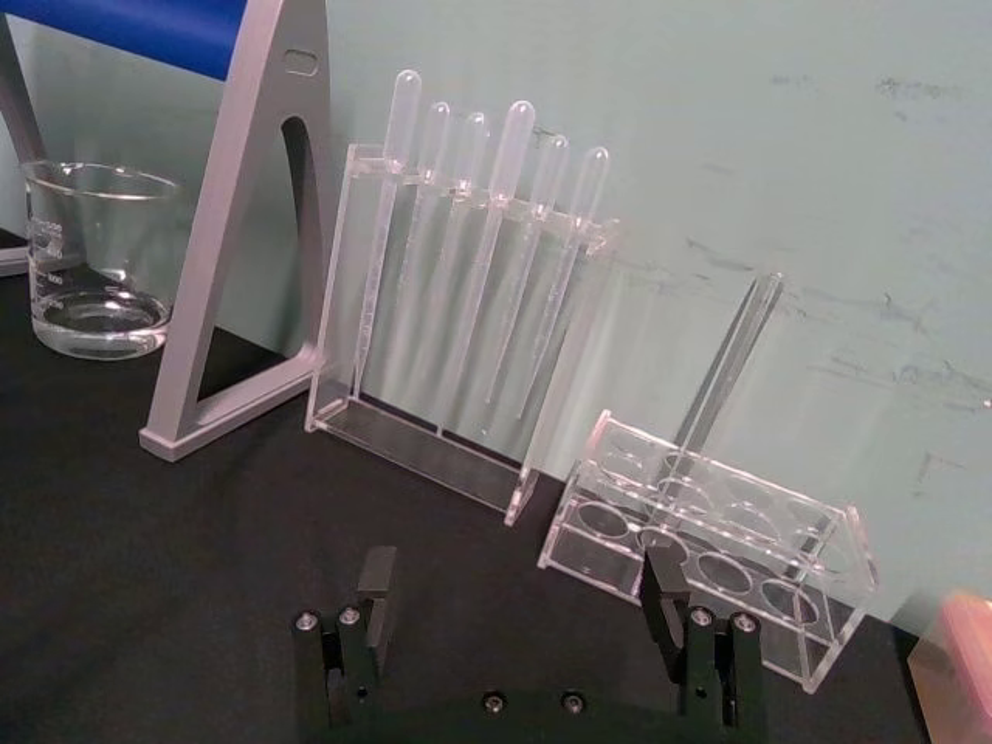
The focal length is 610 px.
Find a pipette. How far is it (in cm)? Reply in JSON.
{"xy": [586, 192], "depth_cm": 32.3}
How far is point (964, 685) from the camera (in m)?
0.292
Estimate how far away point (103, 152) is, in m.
0.510
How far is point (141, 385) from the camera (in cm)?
40.4
